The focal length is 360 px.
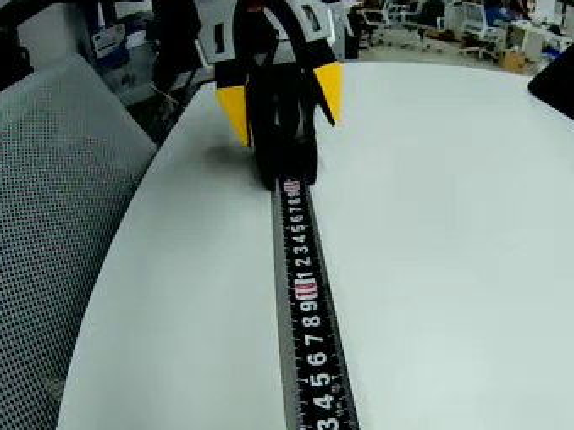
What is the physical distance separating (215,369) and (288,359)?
36 millimetres

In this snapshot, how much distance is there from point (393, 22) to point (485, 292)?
194.82 inches

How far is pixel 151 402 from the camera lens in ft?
0.476

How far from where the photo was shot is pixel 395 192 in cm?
24.9

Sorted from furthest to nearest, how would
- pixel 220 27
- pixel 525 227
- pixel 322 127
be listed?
pixel 322 127 > pixel 220 27 > pixel 525 227

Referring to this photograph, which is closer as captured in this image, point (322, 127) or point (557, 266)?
point (557, 266)

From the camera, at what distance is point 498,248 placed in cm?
19.5

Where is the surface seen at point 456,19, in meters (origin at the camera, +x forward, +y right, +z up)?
(3.804, 1.982, 2.695)

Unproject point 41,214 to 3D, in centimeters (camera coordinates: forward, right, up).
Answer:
(23.0, -18.8, 1.4)

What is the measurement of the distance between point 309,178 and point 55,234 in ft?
0.656

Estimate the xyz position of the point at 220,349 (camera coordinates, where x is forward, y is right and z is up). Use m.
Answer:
(0.164, -0.034, -0.064)

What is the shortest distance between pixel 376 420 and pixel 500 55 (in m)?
4.668

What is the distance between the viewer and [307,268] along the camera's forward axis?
19.2cm

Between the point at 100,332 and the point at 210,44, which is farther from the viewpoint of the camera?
the point at 210,44

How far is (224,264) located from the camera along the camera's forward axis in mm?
211

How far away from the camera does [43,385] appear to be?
169 mm

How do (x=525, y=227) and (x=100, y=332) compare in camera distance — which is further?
(x=525, y=227)

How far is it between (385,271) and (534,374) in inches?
3.83

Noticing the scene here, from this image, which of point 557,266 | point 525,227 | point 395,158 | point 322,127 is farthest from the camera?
point 322,127

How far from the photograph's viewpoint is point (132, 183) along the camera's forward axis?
1.122ft

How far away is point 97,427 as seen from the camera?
136 mm

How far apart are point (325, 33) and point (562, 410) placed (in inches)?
11.04

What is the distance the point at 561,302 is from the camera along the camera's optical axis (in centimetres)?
15.6
